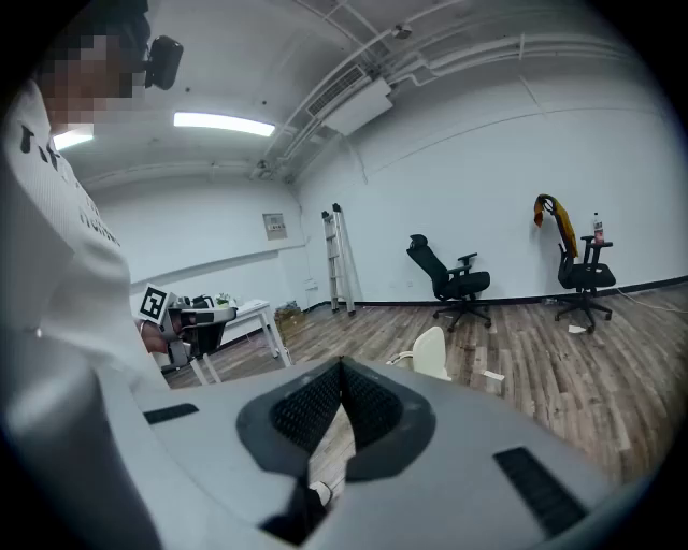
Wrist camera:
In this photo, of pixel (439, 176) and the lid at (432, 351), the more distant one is pixel (439, 176).
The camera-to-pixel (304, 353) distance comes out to 1.81 metres.
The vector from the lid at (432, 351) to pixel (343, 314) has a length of 2.35 metres.
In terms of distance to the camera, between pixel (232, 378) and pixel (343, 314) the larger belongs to pixel (343, 314).
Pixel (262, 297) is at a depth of 2.93 metres.
